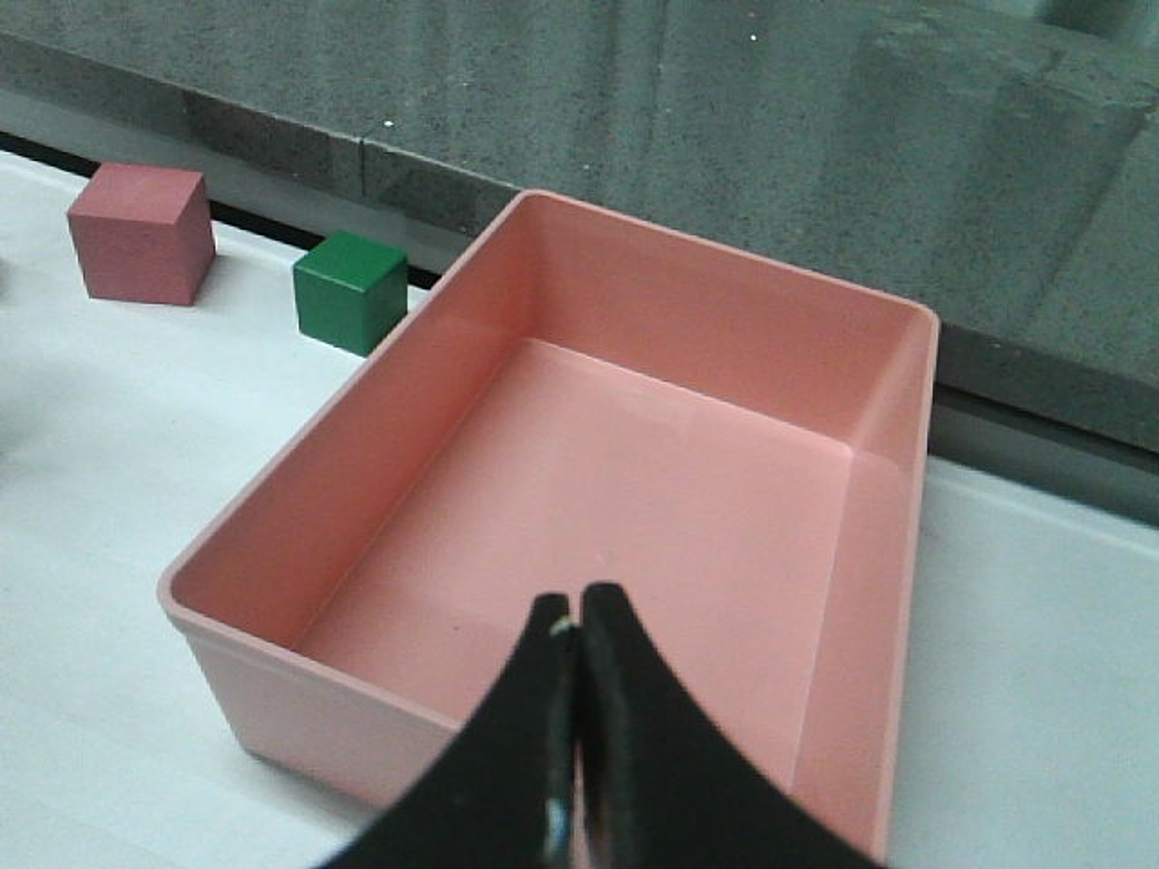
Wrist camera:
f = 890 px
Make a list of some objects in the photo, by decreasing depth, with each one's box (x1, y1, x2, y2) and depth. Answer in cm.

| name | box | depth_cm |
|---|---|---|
| pink plastic bin | [159, 192, 936, 856] | 51.7 |
| red cube | [67, 163, 216, 306] | 51.4 |
| green cube | [293, 232, 407, 355] | 50.6 |

